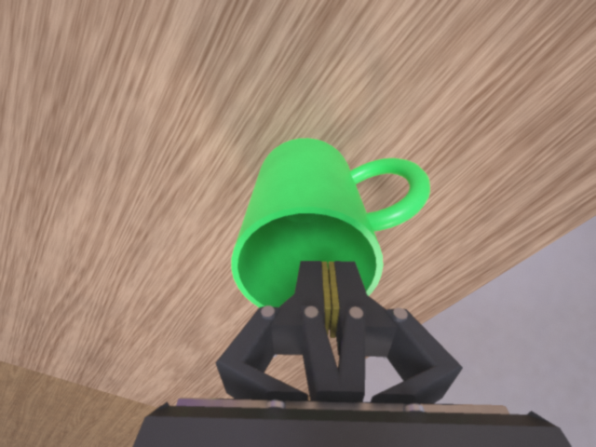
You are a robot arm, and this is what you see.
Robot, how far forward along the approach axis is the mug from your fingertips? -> roughly 0.077 metres
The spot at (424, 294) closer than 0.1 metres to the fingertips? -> no
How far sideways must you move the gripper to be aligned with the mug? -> left: 0.002 metres
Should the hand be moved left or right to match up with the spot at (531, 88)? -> right
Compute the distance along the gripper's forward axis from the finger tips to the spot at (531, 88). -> roughly 0.109 metres
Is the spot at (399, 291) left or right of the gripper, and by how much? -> right: 0.088 metres
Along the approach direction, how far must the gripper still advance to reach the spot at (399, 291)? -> roughly 0.101 metres
